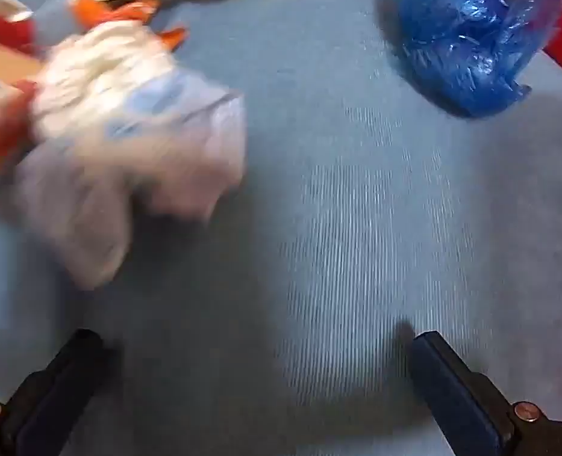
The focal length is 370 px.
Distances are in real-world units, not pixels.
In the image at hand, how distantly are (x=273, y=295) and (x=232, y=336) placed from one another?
0.046ft

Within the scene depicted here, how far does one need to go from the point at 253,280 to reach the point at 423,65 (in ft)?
0.380

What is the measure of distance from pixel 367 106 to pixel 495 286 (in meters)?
0.073

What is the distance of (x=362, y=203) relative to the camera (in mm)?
103

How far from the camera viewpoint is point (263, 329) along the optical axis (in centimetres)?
8.4

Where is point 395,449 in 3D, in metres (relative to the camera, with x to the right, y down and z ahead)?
(0.028, 0.052, 0.074)

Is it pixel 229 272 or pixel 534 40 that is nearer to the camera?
pixel 229 272

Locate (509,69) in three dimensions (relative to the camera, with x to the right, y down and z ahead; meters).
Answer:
(0.102, -0.068, 0.129)

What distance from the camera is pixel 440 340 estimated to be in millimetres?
78

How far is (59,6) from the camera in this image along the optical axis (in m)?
0.153

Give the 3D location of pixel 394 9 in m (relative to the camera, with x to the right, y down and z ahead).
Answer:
(0.062, -0.114, 0.164)

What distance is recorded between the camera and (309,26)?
14.5cm

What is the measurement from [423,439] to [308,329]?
0.041m

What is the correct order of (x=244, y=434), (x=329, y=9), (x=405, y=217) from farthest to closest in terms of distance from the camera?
1. (x=329, y=9)
2. (x=405, y=217)
3. (x=244, y=434)

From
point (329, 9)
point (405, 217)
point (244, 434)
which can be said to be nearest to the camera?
point (244, 434)

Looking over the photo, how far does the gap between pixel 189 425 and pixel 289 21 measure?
15.5 centimetres

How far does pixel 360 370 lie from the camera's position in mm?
82

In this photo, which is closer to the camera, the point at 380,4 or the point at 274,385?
the point at 274,385

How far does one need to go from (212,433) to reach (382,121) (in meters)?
0.107

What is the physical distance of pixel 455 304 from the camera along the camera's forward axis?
0.299 feet

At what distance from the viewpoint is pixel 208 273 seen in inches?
3.53

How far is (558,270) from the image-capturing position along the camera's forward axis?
99 millimetres

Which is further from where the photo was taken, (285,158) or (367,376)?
(285,158)
